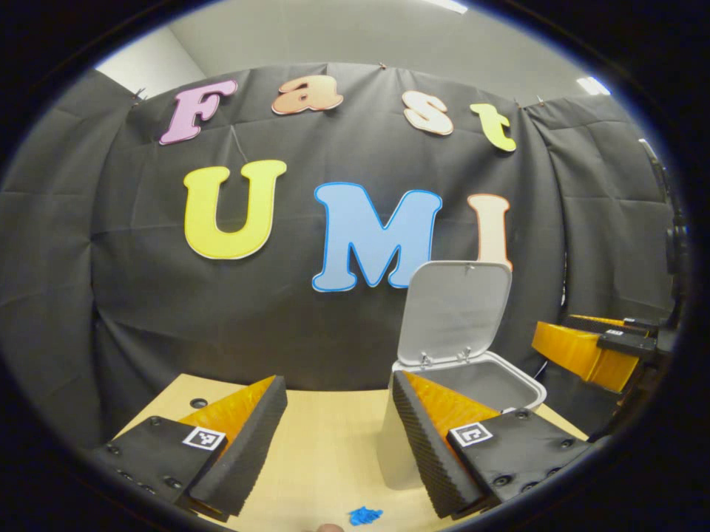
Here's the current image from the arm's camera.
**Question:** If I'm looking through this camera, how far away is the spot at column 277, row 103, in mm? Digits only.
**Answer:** 616

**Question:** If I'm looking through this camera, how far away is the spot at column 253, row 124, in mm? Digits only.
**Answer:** 598

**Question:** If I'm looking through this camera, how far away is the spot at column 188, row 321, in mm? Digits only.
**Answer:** 564

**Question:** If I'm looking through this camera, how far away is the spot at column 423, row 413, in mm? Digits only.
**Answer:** 88

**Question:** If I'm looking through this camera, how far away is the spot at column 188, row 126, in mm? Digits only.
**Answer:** 547

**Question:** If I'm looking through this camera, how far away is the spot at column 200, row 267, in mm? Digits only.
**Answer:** 563

